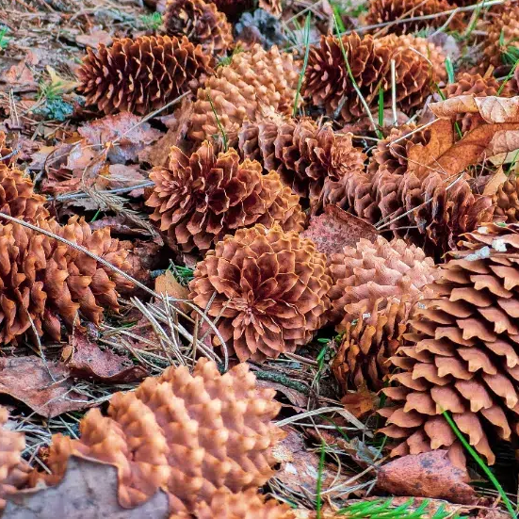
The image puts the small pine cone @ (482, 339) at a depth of 38.5 cm.
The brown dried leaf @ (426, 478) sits 37.7 cm from the camera.
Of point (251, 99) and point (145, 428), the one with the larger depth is point (251, 99).
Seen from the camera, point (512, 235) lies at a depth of 39.5 cm.
